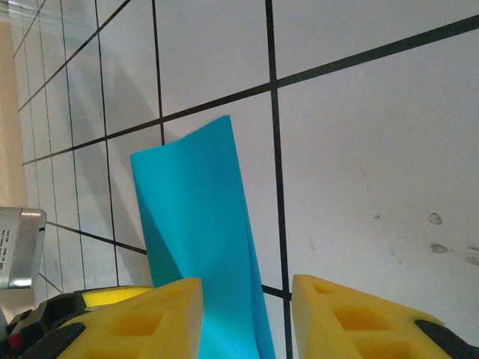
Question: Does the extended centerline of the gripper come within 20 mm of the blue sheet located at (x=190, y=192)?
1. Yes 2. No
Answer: 2. No

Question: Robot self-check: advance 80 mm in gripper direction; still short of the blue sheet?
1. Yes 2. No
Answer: 1. Yes

